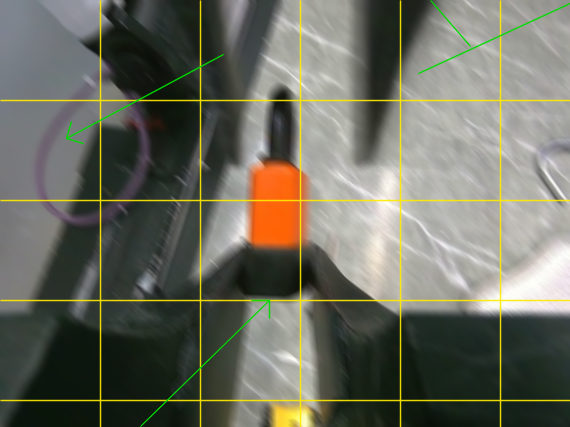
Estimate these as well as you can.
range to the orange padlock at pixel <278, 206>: 11cm
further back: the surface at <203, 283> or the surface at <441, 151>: the surface at <441, 151>
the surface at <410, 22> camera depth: 11cm
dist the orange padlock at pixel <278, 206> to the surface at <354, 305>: 4cm
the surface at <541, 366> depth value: 3cm
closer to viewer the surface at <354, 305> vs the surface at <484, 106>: the surface at <354, 305>
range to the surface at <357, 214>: 37cm
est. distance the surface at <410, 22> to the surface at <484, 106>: 34cm
